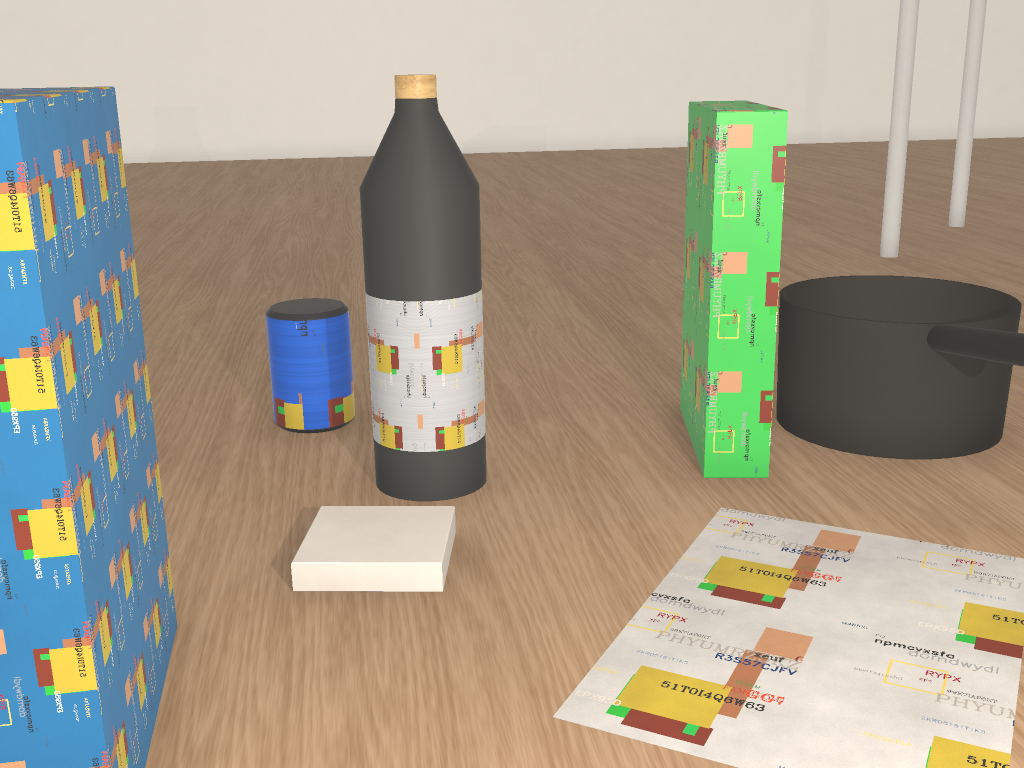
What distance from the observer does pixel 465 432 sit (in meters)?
0.83

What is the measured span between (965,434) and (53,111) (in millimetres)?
741

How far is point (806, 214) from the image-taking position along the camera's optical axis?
2.26 meters

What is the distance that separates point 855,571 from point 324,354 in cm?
49.0

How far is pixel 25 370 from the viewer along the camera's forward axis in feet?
1.30

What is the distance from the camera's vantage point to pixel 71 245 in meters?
0.44

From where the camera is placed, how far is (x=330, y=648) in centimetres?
62.8

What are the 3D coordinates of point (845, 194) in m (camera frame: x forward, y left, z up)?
(2.563, -0.778, 0.442)

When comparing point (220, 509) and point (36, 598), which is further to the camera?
point (220, 509)

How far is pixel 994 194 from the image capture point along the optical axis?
2517mm

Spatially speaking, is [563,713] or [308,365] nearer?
[563,713]

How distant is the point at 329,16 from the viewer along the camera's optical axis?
11.919ft

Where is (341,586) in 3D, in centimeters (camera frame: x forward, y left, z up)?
(69.3, 10.8, -12.8)

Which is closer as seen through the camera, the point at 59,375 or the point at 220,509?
the point at 59,375

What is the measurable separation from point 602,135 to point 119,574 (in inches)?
139.68

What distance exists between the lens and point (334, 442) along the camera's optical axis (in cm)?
96.5

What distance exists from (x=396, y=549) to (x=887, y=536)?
0.34 metres
